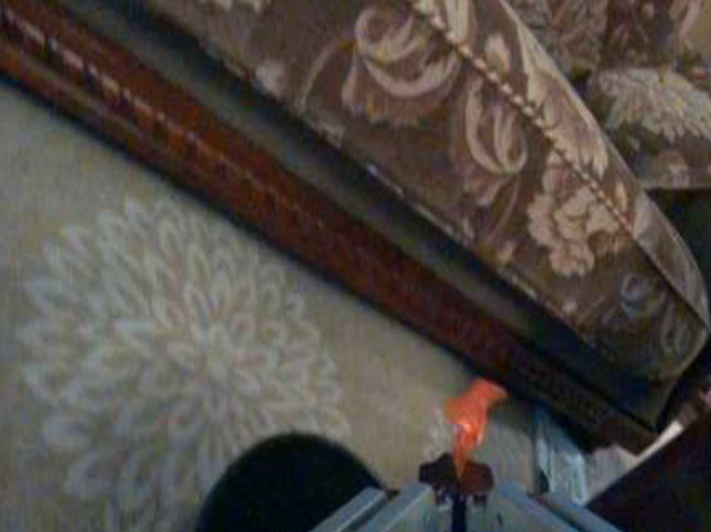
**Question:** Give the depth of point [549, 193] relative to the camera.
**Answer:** 77cm

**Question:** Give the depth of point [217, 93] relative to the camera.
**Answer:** 72cm

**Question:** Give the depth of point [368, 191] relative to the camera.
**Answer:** 84cm

